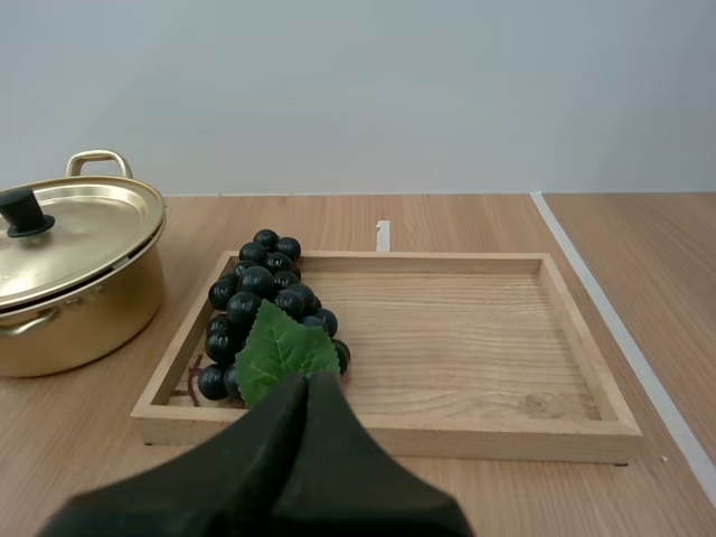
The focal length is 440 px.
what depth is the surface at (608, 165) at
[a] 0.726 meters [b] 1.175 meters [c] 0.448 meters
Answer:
[c] 0.448 meters
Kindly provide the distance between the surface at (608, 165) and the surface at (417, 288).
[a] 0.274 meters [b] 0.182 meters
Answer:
[a] 0.274 meters
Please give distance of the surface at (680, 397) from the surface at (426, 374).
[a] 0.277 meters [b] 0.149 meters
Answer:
[b] 0.149 meters
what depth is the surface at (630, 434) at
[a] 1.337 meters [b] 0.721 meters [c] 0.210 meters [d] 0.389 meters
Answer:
[c] 0.210 meters
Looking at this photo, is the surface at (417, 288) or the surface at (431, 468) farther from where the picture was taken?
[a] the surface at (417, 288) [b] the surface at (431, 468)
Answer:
[a] the surface at (417, 288)
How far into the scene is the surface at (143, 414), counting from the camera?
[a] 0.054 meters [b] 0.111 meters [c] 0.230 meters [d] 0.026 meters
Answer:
[c] 0.230 meters
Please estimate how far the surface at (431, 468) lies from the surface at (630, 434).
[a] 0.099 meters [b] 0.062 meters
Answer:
[a] 0.099 meters
